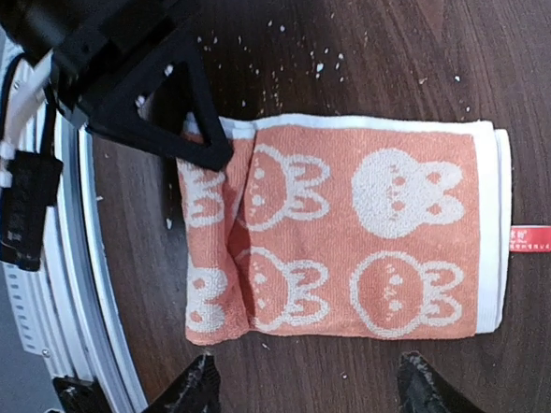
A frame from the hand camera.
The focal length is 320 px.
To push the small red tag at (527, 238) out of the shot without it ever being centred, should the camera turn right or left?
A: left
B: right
A: left
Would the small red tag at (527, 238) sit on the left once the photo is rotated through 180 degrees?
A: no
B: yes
B: yes
